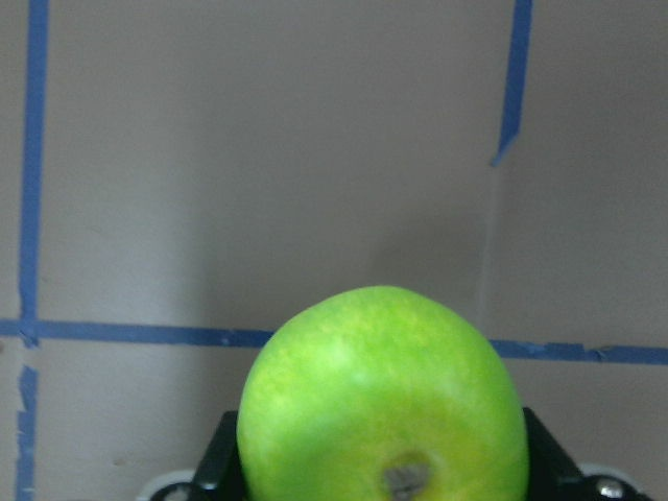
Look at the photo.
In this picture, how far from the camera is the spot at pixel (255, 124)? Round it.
25 centimeters.
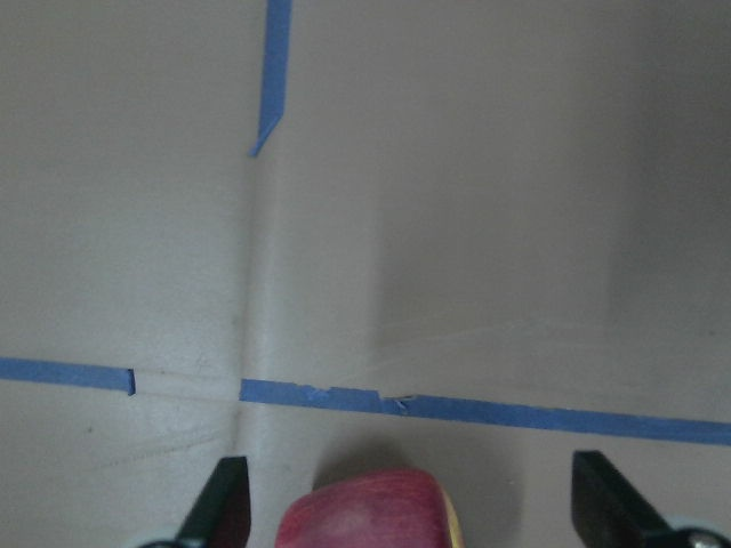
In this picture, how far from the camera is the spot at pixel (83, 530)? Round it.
24 centimeters.
